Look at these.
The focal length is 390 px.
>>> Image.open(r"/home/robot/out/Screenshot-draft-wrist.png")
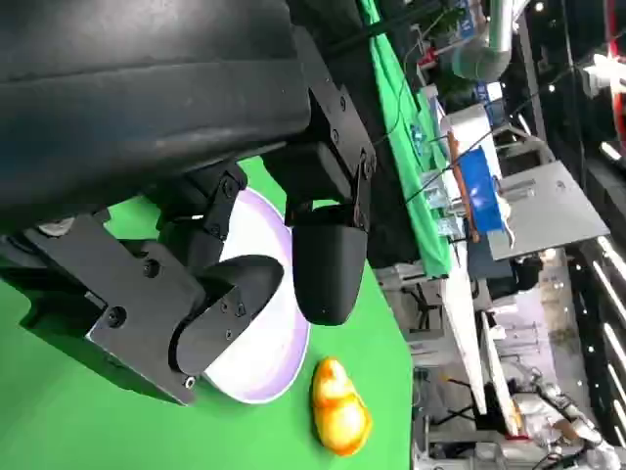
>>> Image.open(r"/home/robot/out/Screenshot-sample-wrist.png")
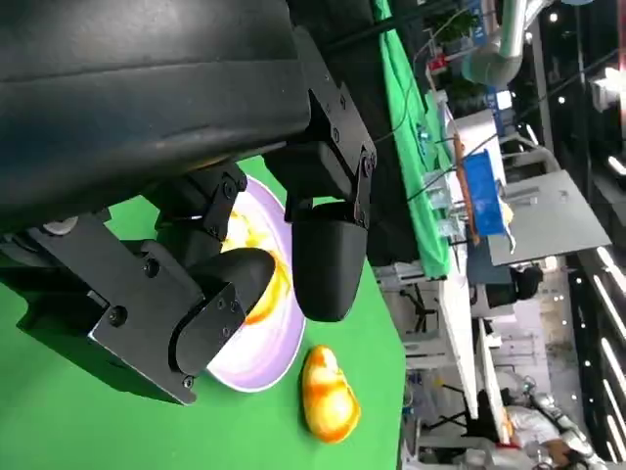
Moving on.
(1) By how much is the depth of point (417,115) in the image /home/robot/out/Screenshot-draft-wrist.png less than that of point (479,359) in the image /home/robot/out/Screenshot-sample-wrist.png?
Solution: 102.6 centimeters.
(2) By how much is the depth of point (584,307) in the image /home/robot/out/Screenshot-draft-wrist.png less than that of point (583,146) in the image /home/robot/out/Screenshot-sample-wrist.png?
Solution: 57.1 centimeters.
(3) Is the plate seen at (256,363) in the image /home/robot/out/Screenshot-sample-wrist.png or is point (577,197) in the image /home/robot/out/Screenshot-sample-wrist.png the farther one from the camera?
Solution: Point (577,197) in the image /home/robot/out/Screenshot-sample-wrist.png.
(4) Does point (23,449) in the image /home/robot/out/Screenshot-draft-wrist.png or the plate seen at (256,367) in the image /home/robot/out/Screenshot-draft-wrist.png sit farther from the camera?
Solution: The plate seen at (256,367) in the image /home/robot/out/Screenshot-draft-wrist.png.
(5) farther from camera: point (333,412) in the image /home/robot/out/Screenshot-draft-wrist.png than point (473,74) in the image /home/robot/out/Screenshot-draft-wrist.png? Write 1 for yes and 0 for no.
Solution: 0
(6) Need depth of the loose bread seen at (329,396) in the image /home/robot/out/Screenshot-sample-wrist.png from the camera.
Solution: 41.1 centimeters.
